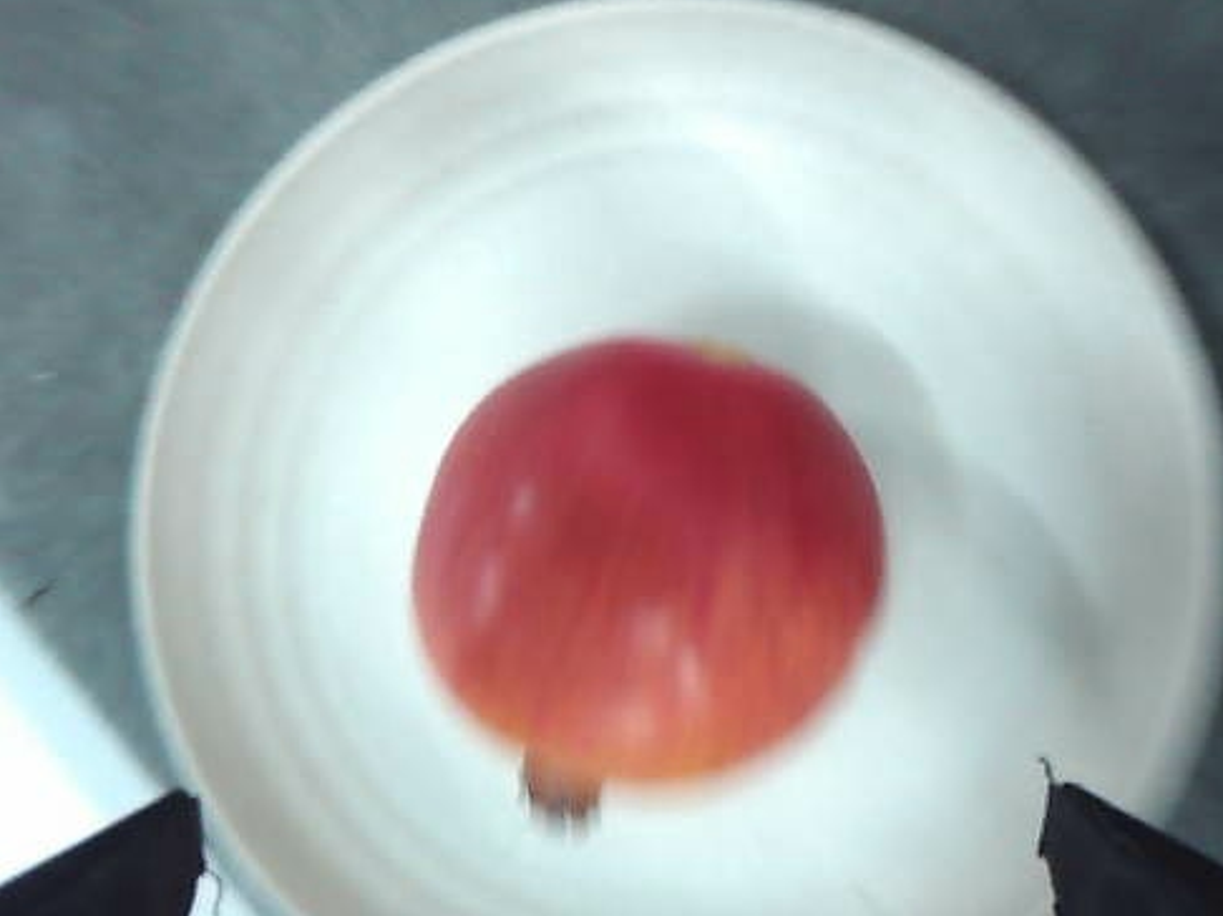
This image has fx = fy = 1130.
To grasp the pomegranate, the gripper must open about 78mm.
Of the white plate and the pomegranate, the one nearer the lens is the pomegranate.
